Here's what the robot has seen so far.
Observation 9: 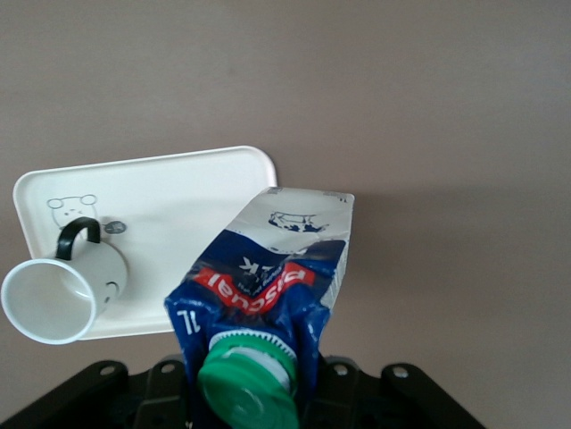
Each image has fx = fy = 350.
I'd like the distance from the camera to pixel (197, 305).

10.4 cm

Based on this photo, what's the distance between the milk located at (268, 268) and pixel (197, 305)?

3.3 cm

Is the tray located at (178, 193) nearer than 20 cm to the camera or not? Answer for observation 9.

no

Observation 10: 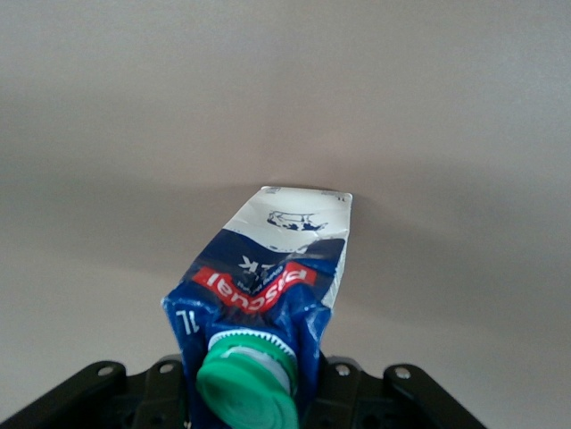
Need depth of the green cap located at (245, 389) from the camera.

9.3 cm

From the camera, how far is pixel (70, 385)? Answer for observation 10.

9.9 cm

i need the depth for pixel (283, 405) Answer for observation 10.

9.4 cm

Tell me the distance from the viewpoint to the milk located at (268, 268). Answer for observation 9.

12.9 cm

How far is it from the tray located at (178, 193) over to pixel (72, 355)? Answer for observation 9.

27.5 cm

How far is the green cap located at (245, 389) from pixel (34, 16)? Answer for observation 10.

31.0 cm

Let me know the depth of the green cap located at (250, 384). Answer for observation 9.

9.2 cm

